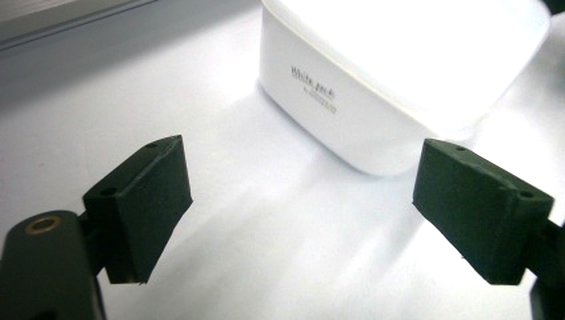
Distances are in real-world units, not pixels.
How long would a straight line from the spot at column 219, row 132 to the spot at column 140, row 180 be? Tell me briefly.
0.083 meters

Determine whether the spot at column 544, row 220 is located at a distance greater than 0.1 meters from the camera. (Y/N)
N

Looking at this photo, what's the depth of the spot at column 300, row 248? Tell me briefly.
Depth: 0.130 meters.

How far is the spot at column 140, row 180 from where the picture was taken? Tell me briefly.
Approximately 0.075 meters.

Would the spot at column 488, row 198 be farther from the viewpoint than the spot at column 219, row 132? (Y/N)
N

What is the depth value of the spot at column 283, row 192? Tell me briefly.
The depth is 0.143 meters.

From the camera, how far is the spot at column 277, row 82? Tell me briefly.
0.155 meters from the camera.

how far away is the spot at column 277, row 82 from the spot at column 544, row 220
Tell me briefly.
Around 0.122 meters, point to point.

